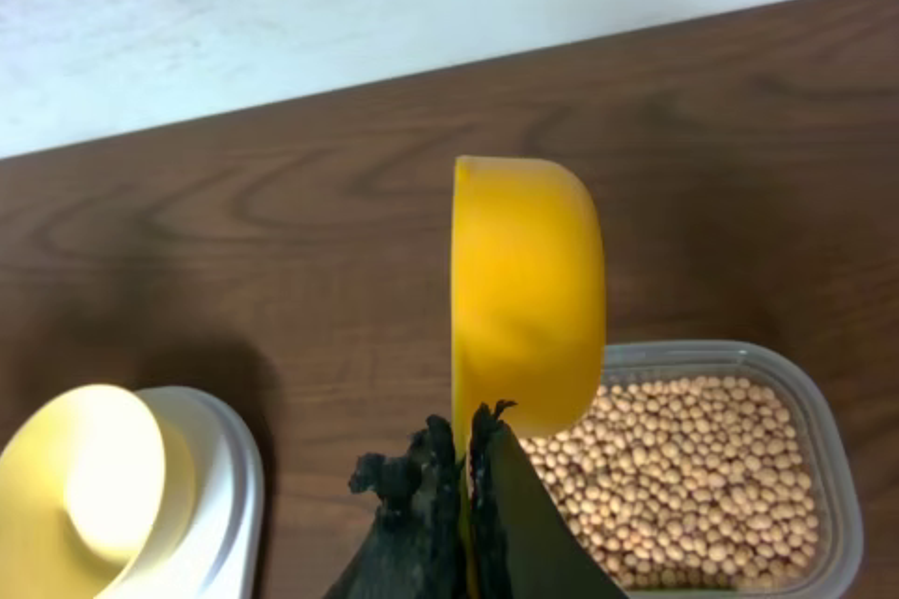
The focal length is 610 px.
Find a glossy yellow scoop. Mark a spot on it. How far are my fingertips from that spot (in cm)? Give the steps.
Where the fingertips would meet: pixel (444, 482), depth ≈ 9.5 cm
Glossy yellow scoop: pixel (528, 260), depth ≈ 10.9 cm
Forward = object depth - fingertip depth = 10.9 - 9.5 = 1.4 cm
Right of the fingertips ≈ 1.5 cm
Down from the fingertips ≈ -3.5 cm
Total distance = sqrt(forward^2 + right^2 + down^2) = sqrt(1.4^2 + 1.5^2 + (-3.5)^2) = 4.1 cm
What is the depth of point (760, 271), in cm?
36.9
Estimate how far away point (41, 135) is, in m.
0.572
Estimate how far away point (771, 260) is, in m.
0.371
